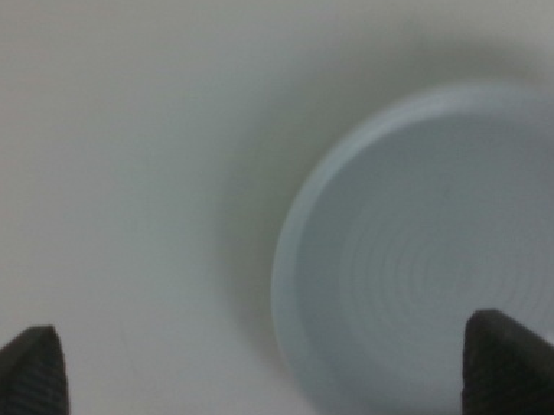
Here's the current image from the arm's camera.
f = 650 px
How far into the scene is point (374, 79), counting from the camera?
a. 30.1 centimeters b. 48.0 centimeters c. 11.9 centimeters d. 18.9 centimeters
a
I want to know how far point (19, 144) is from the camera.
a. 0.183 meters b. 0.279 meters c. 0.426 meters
b
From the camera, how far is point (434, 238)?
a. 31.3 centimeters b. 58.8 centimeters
a
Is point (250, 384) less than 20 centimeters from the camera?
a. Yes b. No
b
